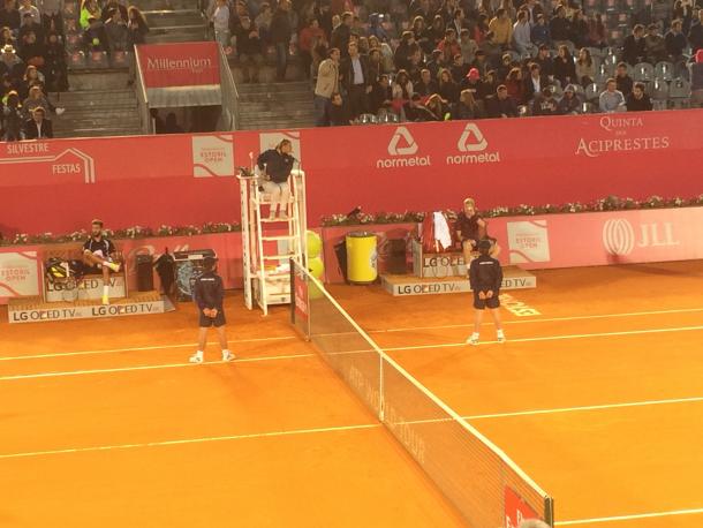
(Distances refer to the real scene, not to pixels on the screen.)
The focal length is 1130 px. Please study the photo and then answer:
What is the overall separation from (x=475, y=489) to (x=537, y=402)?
4.54 meters

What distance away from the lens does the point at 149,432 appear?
14180 millimetres

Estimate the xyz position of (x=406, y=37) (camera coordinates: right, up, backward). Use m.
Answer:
(1.35, 5.57, -27.72)

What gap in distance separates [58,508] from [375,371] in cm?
453

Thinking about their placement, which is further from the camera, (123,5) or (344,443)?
(123,5)

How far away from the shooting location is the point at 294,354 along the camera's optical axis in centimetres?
1802

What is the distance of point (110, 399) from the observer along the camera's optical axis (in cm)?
1577

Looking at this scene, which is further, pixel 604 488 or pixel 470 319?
pixel 470 319

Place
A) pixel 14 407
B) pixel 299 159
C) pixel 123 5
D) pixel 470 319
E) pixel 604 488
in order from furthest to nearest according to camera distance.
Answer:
pixel 123 5 > pixel 299 159 > pixel 470 319 > pixel 14 407 > pixel 604 488

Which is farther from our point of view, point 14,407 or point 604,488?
point 14,407

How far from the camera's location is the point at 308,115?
90.8 feet

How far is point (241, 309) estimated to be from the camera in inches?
861

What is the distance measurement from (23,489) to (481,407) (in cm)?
589

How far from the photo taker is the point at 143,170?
24.2 metres

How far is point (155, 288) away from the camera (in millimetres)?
23156

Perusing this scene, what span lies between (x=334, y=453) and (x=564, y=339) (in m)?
6.67

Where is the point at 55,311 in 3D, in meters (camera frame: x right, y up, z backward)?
(-5.64, -0.91, -21.52)

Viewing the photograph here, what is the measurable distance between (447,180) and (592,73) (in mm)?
6107

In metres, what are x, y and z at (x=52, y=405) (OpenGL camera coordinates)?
(-4.12, -1.95, -15.53)

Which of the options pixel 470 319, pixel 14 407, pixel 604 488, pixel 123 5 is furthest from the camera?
pixel 123 5

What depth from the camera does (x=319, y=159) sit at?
24891mm

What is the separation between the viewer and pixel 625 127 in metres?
26.2

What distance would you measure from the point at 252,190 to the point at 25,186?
17.8ft
